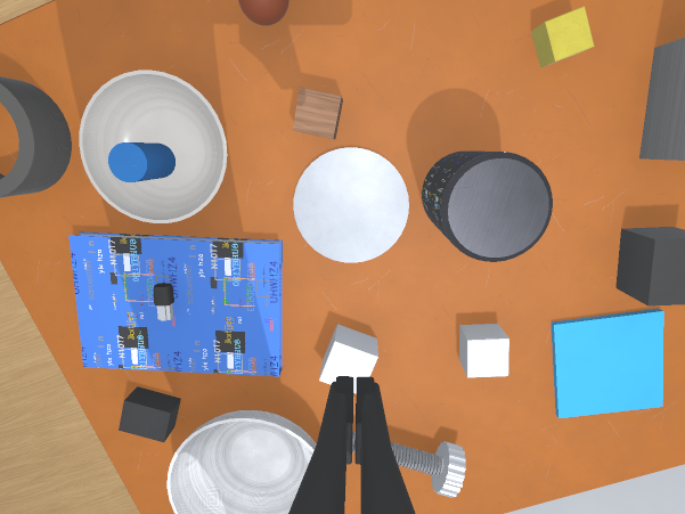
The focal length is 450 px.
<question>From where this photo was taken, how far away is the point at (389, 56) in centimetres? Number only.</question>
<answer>38.1</answer>
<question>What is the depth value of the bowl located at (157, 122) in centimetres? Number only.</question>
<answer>39.8</answer>
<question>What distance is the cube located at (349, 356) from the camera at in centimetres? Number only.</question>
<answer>40.1</answer>
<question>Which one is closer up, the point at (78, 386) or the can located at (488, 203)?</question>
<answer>can located at (488, 203)</answer>
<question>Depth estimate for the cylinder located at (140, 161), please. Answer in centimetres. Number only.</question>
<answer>35.2</answer>
